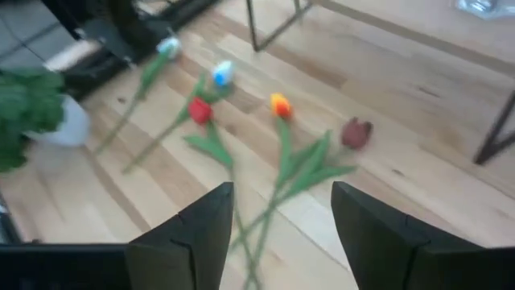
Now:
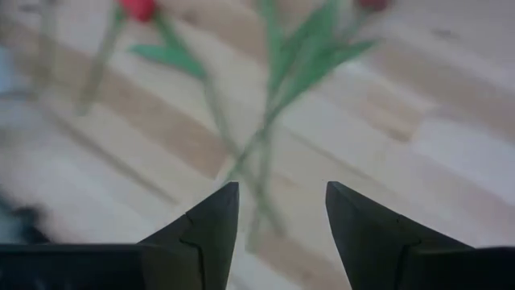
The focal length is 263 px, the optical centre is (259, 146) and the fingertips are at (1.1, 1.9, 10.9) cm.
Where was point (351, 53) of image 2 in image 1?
[337, 171]
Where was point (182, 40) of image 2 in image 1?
[221, 139]
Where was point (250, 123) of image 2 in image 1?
[257, 207]
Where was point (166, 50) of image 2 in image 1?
[208, 143]
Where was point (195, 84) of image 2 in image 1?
[222, 170]
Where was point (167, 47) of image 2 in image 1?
[210, 141]
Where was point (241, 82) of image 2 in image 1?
[256, 176]
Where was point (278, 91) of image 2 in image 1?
[282, 187]
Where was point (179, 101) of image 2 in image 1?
[206, 179]
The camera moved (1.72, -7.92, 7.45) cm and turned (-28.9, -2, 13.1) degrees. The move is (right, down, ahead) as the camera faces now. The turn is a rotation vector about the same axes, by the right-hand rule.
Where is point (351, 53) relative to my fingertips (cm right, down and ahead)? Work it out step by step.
Match in image 1: (337, 171)
Lens distortion: small
Without the rotation = (337, 171) rotated by (28.9, 2, -13.1) degrees = (343, 10)
Parallax in y = 10 - 53 = -43 px
Pixels from centre = 10 - 146 = -136 px
Depth = (focal length × move down - pixels from centre × move ahead) / parallax = (263 × (-7.92) - (-136) × 7.45) / (-43) = (-2082.96 - (-1013.2)) / (-43) = -1069.76 / (-43) = 24.9 cm
Right of the camera = (x - centre x) × depth / focal length = (351 - 259) × 24.9 / 263 = 8.7 cm
Down from the camera = (y - centre y) × depth / focal length = (53 - 146) × 24.9 / 263 = -8.8 cm
From the fingertips = (right, down, depth) - fingertips = (8.7, -8.8, 24.9) - (1.1, 1.9, 10.9) = (7.6, -10.7, 14.0) cm
If I closed now, would that point be between the fingertips? no
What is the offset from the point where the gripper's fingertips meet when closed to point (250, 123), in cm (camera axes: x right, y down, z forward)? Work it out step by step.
Match in image 1: (257, 207)
Lens distortion: small
Without the rotation = (257, 207) rotated by (28.9, 2, -13.1) degrees = (265, 70)
Parallax in y = 70 - 123 = -53 px
Pixels from centre = 70 - 146 = -76 px
Depth = (focal length × move down - pixels from centre × move ahead) / parallax = (263 × (-7.92) - (-76) × 7.45) / (-53) = (-2082.96 - (-566.2)) / (-53) = -1516.76 / (-53) = 28.6 cm
Right of the camera = (x - centre x) × depth / focal length = (250 - 259) × 28.6 / 263 = -1.0 cm
Down from the camera = (y - centre y) × depth / focal length = (123 - 146) × 28.6 / 263 = -2.5 cm
From the fingertips = (right, down, depth) - fingertips = (-1.0, -2.5, 28.6) - (1.1, 1.9, 10.9) = (-2.1, -4.4, 17.7) cm
If I closed now, would that point be between the fingertips? no
